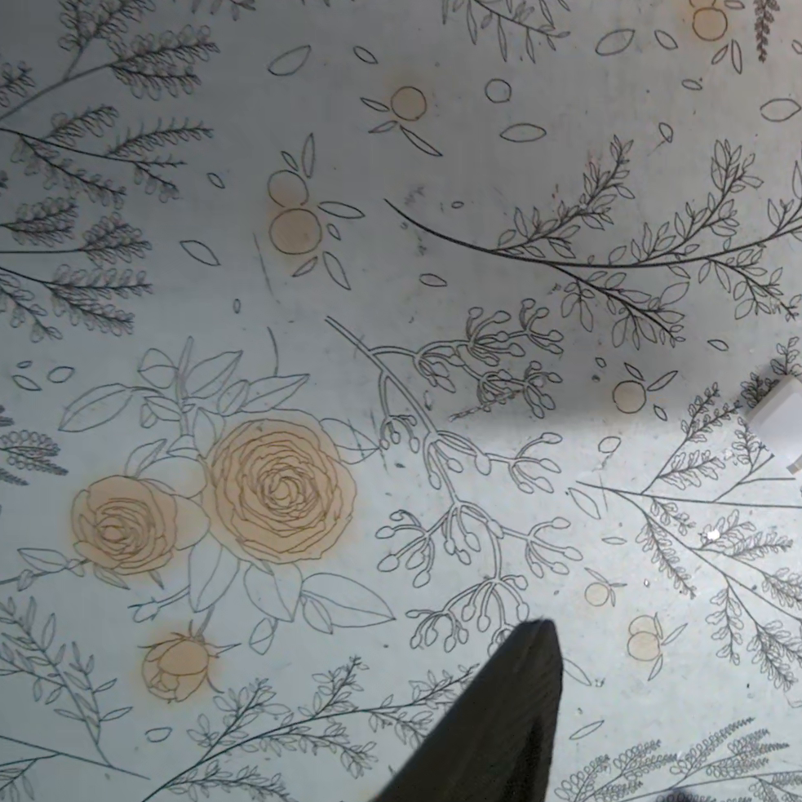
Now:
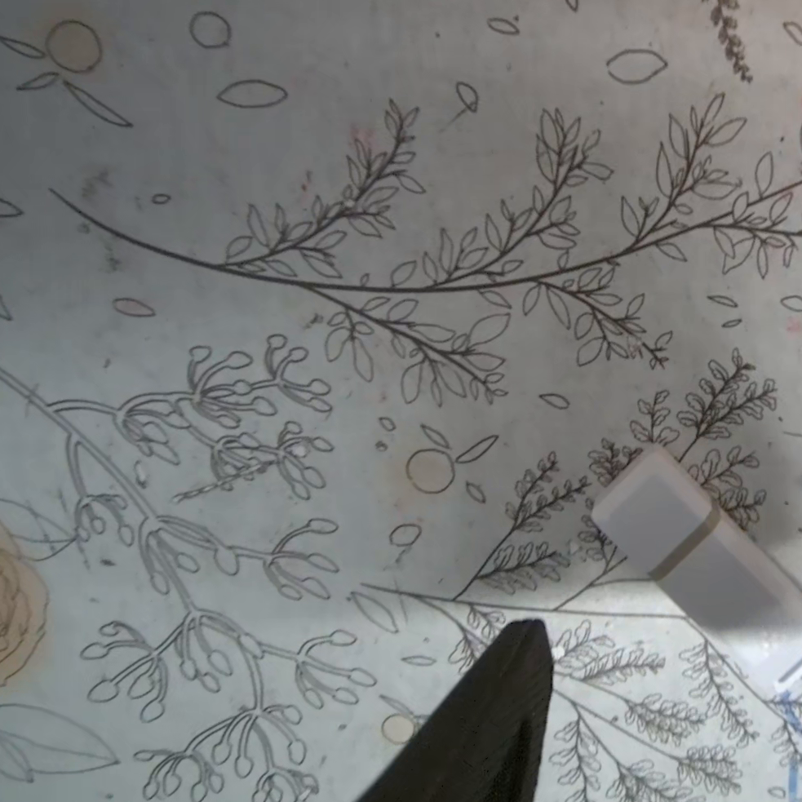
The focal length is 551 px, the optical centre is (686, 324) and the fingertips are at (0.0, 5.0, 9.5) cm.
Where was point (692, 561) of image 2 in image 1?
out of view
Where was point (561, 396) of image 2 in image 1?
[722, 341]
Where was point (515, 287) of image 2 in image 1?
[693, 263]
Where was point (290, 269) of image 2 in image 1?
[540, 252]
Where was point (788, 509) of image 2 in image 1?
out of view
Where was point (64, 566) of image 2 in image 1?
[369, 468]
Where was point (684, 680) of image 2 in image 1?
out of view
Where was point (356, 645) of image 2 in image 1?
[570, 529]
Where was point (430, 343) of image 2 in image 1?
[633, 303]
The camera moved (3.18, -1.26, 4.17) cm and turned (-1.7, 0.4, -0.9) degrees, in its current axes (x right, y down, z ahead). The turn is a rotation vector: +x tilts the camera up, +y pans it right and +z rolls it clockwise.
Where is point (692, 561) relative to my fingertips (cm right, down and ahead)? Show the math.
Match in image 1: out of view, so can't triangulate
Estimated depth ≈ 10.6 cm
Right of the camera ≈ 0.1 cm
Down from the camera ≈ 4.3 cm
Offset = (right, down, depth) - fingertips = (0.1, 4.3, 10.6) - (0.0, 5.0, 9.5) = (0.1, -0.7, 1.1) cm
Would the fingertips close on that exact spot? maybe
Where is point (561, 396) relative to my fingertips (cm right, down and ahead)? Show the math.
Match in image 1: (722, 341)
Lens distortion: small
Without the rotation = (722, 341) rotated by (1.7, -0.4, 0.9) degrees = (718, 325)
Disparity in x = 718 - 561 = 157 px
Pixels from centre = 718 - 686 = 32 px
Depth = (focal length * move right - pixels from centre * move ahead) / disparity = (551 * 3.18 - 32 * 4.17) / 157 = (1752.18 - 133.44) / 157 = 1618.74 / 157 = 10.3 cm
Right of the camera = (x - centre x) * depth / focal length = (561 - 686) * 10.3 / 551 = -2.3 cm
Down from the camera = (y - centre y) * depth / focal length = (396 - 324) * 10.3 / 551 = 1.3 cm
Offset = (right, down, depth) - fingertips = (-2.3, 1.3, 10.3) - (0.0, 5.0, 9.5) = (-2.3, -3.7, 0.8) cm
Would the fingertips close on that exact spot? no
